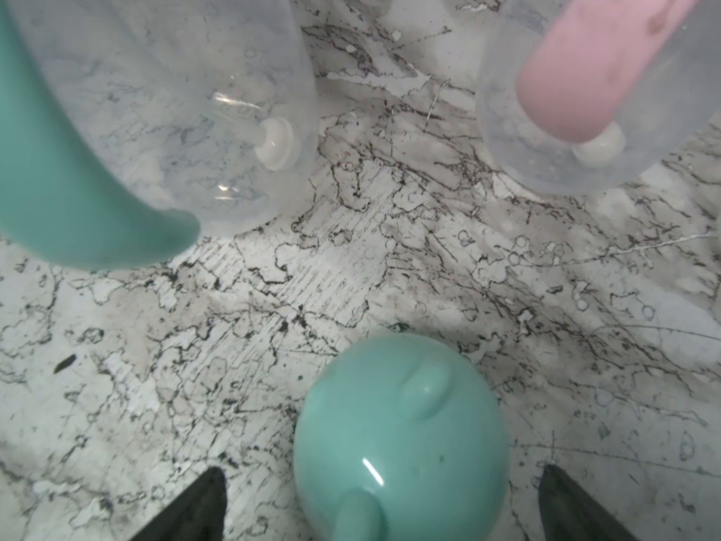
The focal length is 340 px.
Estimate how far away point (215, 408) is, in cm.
12.6
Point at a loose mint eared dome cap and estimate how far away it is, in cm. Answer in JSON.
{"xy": [400, 459], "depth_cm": 8.2}
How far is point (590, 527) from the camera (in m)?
0.080
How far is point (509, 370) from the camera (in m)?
0.137
